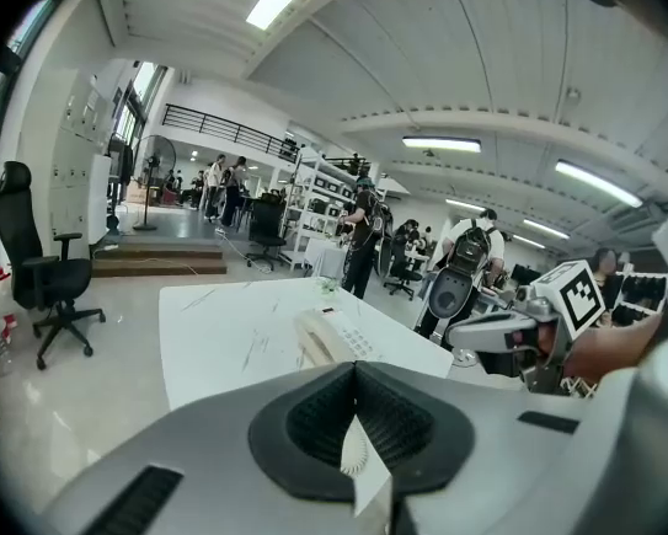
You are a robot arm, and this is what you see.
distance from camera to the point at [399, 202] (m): 5.30
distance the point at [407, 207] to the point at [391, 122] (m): 3.01
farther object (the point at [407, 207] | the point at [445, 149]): point at [407, 207]
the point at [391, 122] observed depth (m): 2.51
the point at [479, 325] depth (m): 0.17
